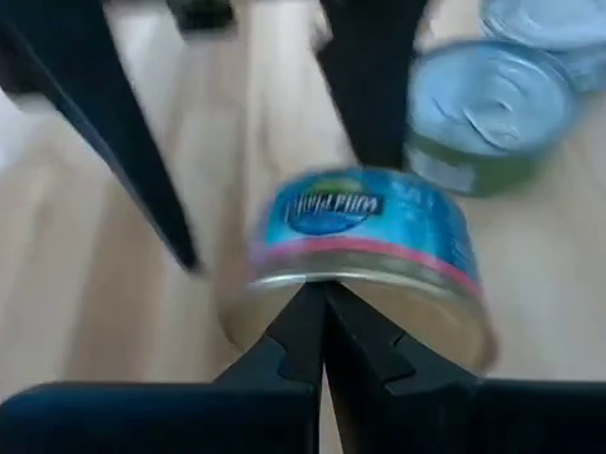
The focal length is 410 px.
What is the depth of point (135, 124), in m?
0.101
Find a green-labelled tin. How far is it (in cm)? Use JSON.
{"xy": [494, 105], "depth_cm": 19.8}
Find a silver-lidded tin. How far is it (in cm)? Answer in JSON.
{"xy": [362, 227], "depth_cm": 10.4}
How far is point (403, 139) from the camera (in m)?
0.135
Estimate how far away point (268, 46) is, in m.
0.306
